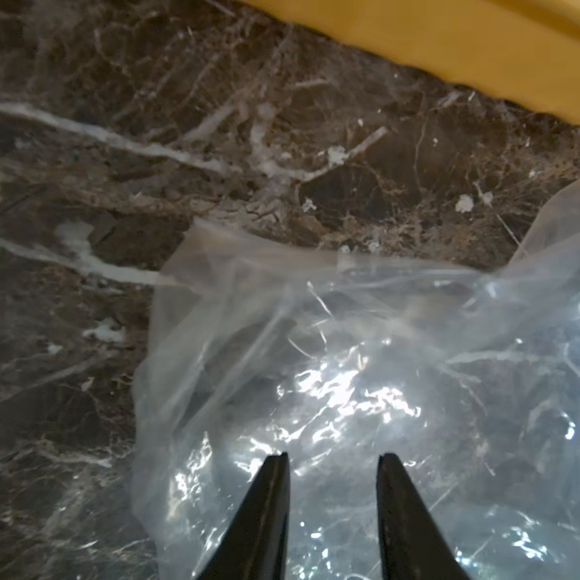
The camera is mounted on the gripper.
Looking at this photo, what's the depth of the yellow tray seen at [573, 60] in cm? 9.7 centimetres
aim check on the empty zipper bag seen at [423, 377], tolerance 2 centimetres
Yes or no? No
For a straight-on approach to the yellow tray seen at [573, 60], what lateral and vertical repositioning does the gripper need first in cm? Right 7.3 centimetres, up 10.2 centimetres
